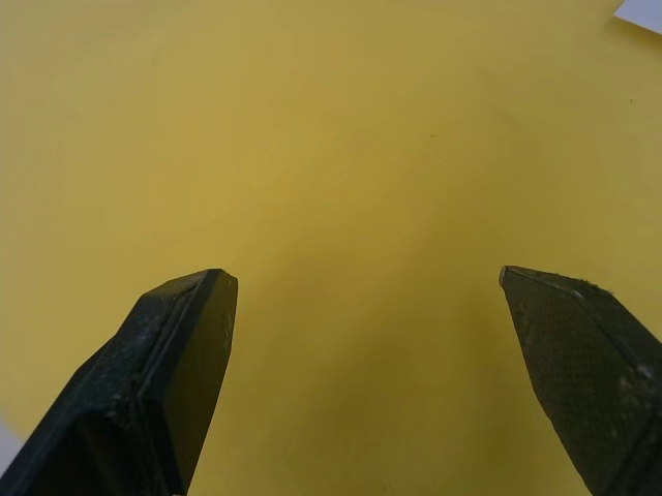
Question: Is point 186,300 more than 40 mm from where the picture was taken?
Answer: yes

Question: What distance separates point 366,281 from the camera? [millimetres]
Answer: 123 mm

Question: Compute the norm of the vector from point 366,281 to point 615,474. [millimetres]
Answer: 74 mm

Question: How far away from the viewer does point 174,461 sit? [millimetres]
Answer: 62 mm

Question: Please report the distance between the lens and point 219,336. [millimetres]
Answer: 85 mm

